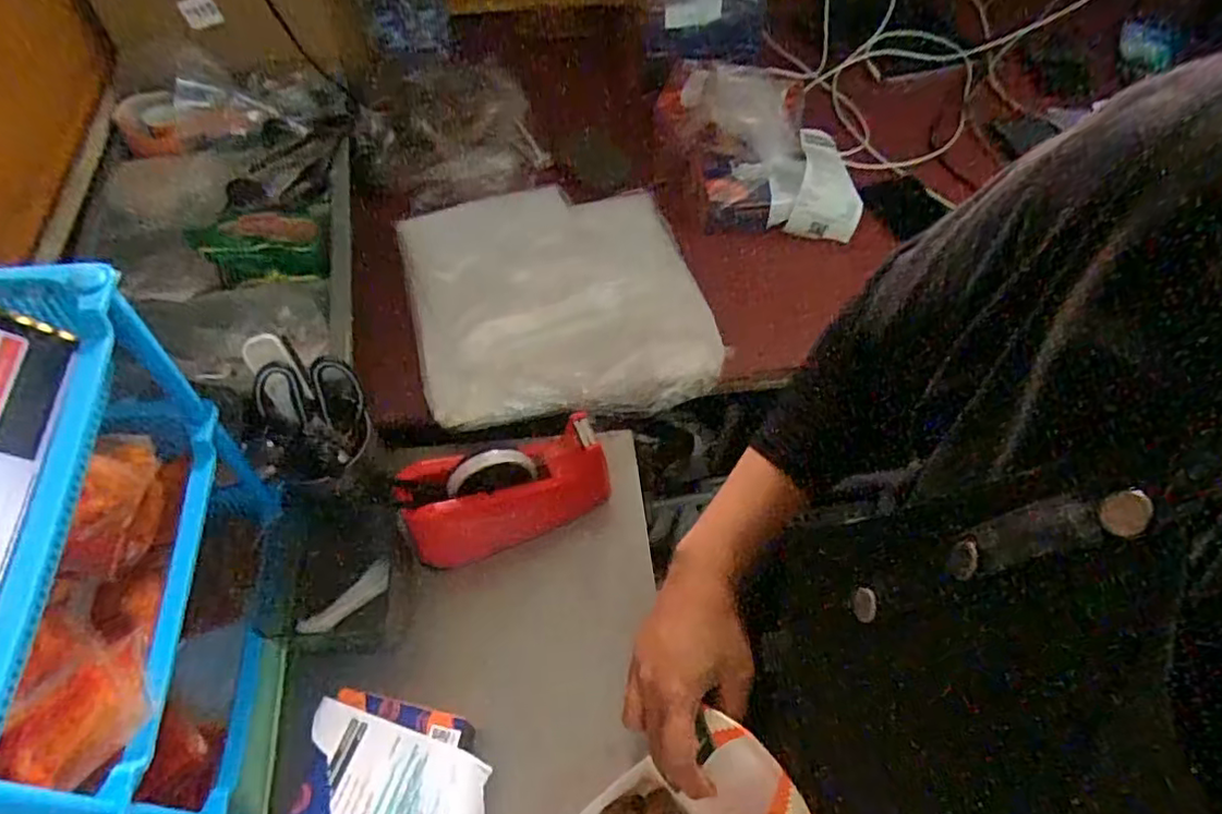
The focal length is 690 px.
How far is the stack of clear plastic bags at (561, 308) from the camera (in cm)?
79.5
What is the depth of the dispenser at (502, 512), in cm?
66.0
